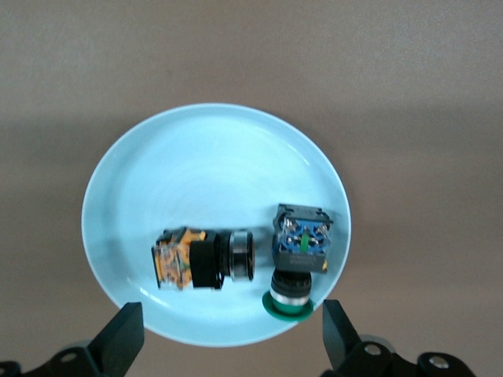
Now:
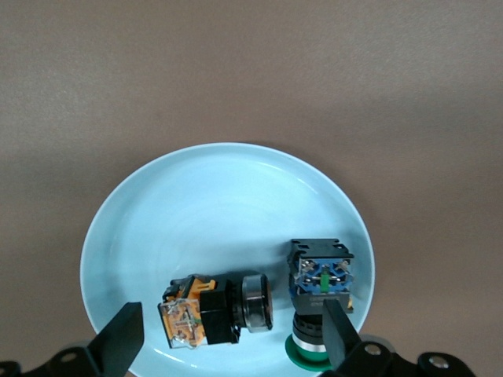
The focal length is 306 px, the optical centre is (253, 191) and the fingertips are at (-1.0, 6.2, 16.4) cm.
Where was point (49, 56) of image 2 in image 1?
[70, 1]
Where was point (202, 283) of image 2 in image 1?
[194, 234]
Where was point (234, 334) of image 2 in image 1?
[218, 281]
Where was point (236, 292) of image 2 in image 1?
[223, 244]
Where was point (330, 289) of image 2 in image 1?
[309, 250]
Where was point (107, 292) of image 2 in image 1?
[105, 235]
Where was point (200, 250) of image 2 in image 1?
[193, 205]
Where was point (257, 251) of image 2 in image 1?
[246, 211]
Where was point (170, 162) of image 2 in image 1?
[175, 117]
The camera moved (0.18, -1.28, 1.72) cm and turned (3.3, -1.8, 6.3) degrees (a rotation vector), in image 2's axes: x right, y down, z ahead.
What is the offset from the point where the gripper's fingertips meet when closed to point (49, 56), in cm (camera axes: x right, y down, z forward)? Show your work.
Match in image 1: (70, 1)
Lens distortion: small
Corrected for the turn = (70, 1) rotated by (-3.3, 1.8, -6.3) degrees = (70, 47)
Parallax in x = 70 - 49 = 21 px
Pixels from centre = 70 - 253 = -183 px
Depth = (focal length · move right - pixels from centre · move ahead) / parallax = (306 · 0.18 - (-183) · 1.72) / 21 = (55.08 - (-314.76)) / 21 = 369.84 / 21 = 17.6 cm
Right of the camera ≈ -11.9 cm
Down from the camera ≈ -7.9 cm
From the fingertips = (right, down, depth) - fingertips = (-11.9, -7.9, 17.6) - (-1.0, 6.2, 16.4) = (-10.9, -14.1, 1.2) cm
If I closed now, would that point be between the fingertips? no
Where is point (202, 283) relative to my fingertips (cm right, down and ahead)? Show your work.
Match in image 1: (194, 234)
Lens distortion: small
Corrected for the turn = (194, 234) rotated by (-3.3, 1.8, -6.3) degrees = (209, 258)
Parallax in y = 258 - 283 = -25 px
Pixels from centre = 258 - 191 = 67 px
Depth = (focal length · move down - pixels from centre · move ahead) / parallax = (306 · (-1.28) - 67 · 1.72) / (-25) = (-391.68 - 115.24) / (-25) = -506.92 / (-25) = 20.3 cm
Right of the camera = (x - centre x) · depth / focal length = (202 - 253) · 20.3 / 306 = -3.4 cm
Down from the camera = (y - centre y) · depth / focal length = (283 - 191) · 20.3 / 306 = 6.1 cm
From the fingertips = (right, down, depth) - fingertips = (-3.4, 6.1, 20.3) - (-1.0, 6.2, 16.4) = (-2.4, -0.1, 3.9) cm
If I closed now, would that point be between the fingertips? no
